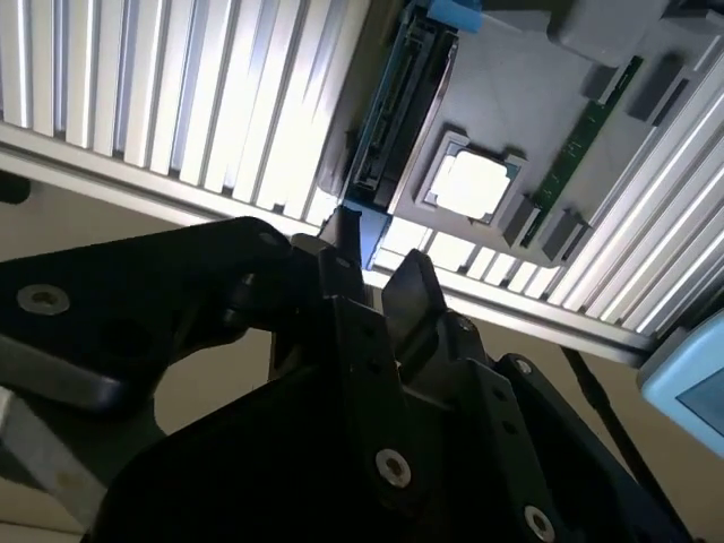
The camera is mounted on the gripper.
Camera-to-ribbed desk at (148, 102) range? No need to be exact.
304 mm.

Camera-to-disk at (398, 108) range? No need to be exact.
161 mm.

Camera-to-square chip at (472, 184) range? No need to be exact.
314 mm.

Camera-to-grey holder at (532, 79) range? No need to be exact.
291 mm.

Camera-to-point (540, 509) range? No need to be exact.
67 mm.

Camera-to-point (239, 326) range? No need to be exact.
97 mm.

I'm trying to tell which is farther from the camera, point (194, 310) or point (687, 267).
Looks like point (687, 267).

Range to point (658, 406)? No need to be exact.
The camera is 405 mm from point (658, 406).

